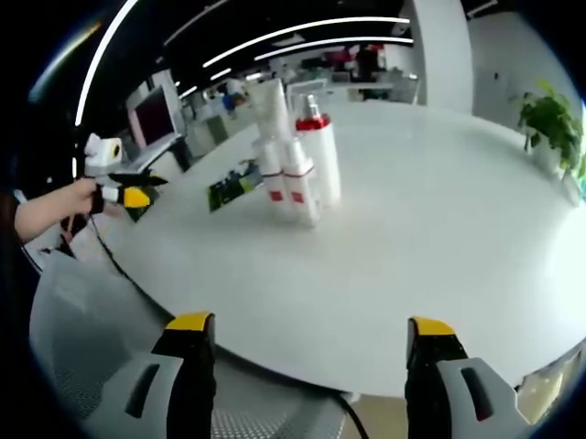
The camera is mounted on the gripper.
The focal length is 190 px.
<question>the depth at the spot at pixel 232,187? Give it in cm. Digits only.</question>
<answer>38.8</answer>
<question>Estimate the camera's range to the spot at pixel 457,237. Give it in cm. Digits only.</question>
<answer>19.2</answer>
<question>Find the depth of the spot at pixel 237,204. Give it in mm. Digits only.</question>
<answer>339</answer>
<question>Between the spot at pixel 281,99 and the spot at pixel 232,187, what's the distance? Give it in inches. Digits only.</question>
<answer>9.8</answer>
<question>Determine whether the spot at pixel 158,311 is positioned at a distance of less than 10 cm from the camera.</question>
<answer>nope</answer>
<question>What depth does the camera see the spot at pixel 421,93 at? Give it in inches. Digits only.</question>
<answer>68.7</answer>
